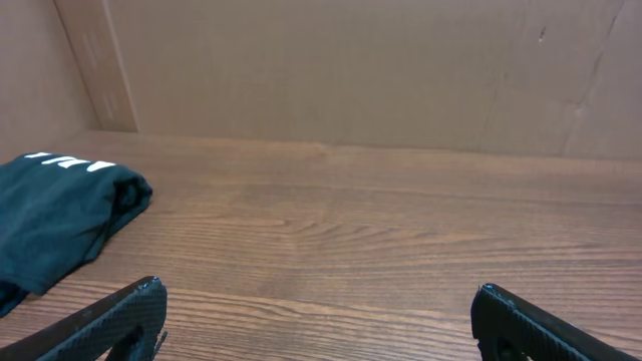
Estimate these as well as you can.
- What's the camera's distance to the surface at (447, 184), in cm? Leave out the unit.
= 49.6
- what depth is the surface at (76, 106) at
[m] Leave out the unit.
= 0.641
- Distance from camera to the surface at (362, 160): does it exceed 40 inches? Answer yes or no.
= no
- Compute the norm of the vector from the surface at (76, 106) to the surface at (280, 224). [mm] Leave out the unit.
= 535
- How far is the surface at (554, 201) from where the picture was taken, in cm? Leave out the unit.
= 46.0
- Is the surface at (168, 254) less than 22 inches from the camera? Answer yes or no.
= yes
